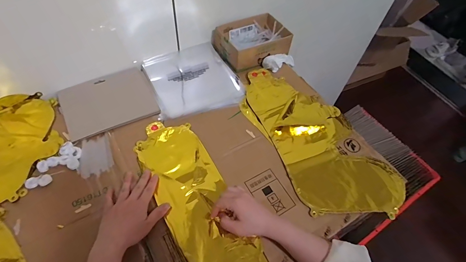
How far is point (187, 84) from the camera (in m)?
0.661
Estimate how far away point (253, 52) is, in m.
0.704
